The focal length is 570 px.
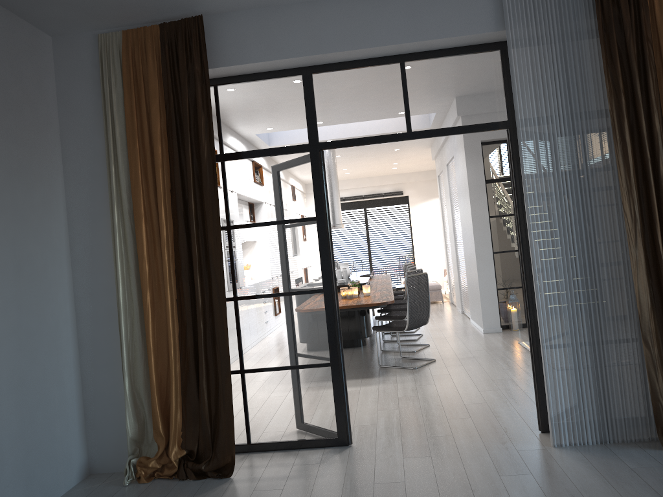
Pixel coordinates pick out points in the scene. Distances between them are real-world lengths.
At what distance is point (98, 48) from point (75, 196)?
3.44ft

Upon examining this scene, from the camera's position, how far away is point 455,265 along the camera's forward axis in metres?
10.6

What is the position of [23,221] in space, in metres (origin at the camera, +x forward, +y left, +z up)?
(3.53, 1.90, 0.07)

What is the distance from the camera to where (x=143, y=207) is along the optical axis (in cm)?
388

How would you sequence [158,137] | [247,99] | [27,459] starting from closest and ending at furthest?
[27,459]
[158,137]
[247,99]

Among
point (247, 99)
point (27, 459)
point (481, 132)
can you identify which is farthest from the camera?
point (481, 132)

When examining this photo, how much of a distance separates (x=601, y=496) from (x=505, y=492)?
1.54 ft

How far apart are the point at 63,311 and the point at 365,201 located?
1325 cm

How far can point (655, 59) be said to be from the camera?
361cm

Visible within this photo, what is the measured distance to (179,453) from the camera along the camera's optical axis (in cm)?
375

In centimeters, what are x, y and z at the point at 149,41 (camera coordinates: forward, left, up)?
(393, 124, 132)

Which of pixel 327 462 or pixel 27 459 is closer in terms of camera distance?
pixel 27 459

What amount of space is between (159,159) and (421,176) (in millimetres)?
13135

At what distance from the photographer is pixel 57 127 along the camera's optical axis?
4025mm

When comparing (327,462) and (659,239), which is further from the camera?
(327,462)

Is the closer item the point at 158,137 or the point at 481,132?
the point at 158,137

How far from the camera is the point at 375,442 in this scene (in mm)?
4037

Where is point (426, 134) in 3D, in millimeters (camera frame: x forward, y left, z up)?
(4008, -662, 693)

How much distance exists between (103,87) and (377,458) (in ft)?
10.3

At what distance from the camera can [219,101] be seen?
4.16 m

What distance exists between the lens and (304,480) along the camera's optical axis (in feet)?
11.5

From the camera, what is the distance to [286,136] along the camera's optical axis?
13.5ft

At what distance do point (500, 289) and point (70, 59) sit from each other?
629cm
